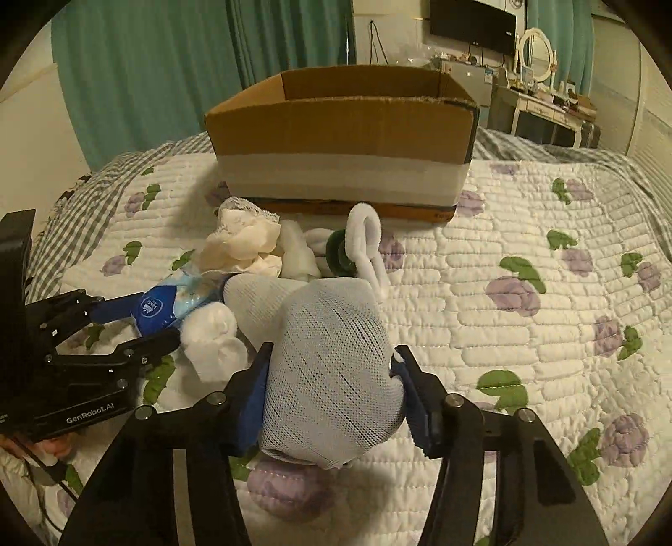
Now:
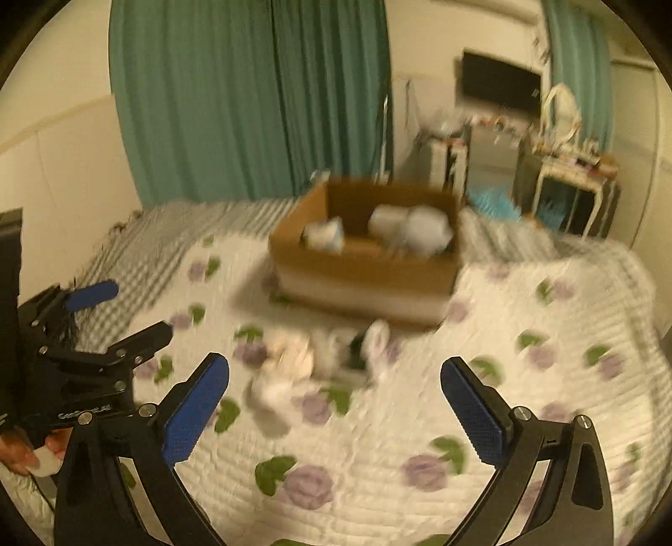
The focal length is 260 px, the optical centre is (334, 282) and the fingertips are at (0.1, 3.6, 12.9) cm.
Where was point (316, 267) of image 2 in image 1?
[273, 139]
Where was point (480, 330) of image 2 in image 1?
[500, 227]
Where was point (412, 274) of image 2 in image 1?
[410, 124]
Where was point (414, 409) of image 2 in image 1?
[441, 331]
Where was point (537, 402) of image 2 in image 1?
[585, 318]
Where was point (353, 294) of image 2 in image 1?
[327, 173]
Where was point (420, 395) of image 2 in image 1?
[444, 312]
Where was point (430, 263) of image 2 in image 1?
[435, 103]
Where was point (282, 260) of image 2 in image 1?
[227, 143]
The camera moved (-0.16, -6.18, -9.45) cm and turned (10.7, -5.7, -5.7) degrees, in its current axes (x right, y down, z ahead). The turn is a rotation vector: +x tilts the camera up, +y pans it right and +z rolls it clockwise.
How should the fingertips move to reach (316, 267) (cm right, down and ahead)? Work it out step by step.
In image 1: (273, 139)
Lens distortion: too large to triangulate
Estimated depth ≈ 28.7 cm
Right of the camera = (x - centre x) × depth / focal length = (316 - 334) × 28.7 / 260 = -2.0 cm
Down from the camera = (y - centre y) × depth / focal length = (267 - 282) × 28.7 / 260 = -1.7 cm
Offset = (right, down, depth) - fingertips = (-2.0, -1.7, 28.7) - (0.1, 3.6, 12.9) = (-2.1, -5.3, 15.8) cm
Between the fingers? no
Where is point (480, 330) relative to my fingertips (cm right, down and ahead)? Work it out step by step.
In image 1: (500, 227)
Lens distortion: too large to triangulate
Estimated depth ≈ 29.9 cm
Right of the camera ≈ 19.1 cm
Down from the camera ≈ 6.3 cm
Offset = (right, down, depth) - fingertips = (19.1, 6.3, 29.9) - (0.1, 3.6, 12.9) = (19.0, 2.7, 17.0) cm
Between the fingers? no
